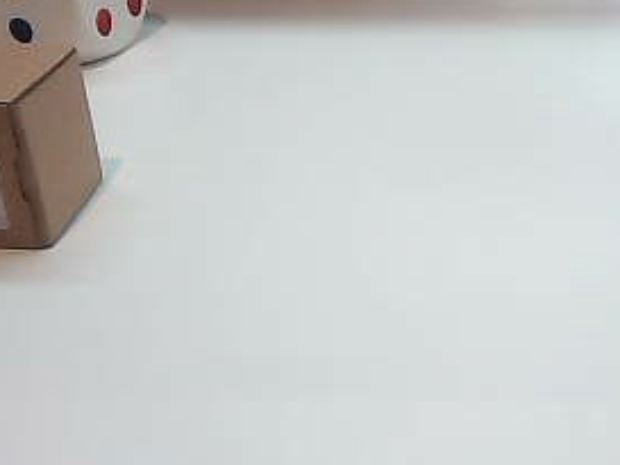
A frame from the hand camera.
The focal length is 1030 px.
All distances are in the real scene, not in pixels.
measured distance the spot at (139, 441) to the spot at (518, 89): 31.3 cm
measured distance the spot at (28, 234) to the spot at (196, 87): 17.6 cm
measured distance the spot at (523, 389) to the spot at (475, 44): 32.6 cm
farther from viewpoint the spot at (139, 441) vs the spot at (518, 89): the spot at (518, 89)
shallower of the spot at (523, 389) and the spot at (196, 87): the spot at (523, 389)
range to the spot at (416, 443): 32.9 cm
farther target (the spot at (475, 44), the spot at (28, 234)): the spot at (475, 44)
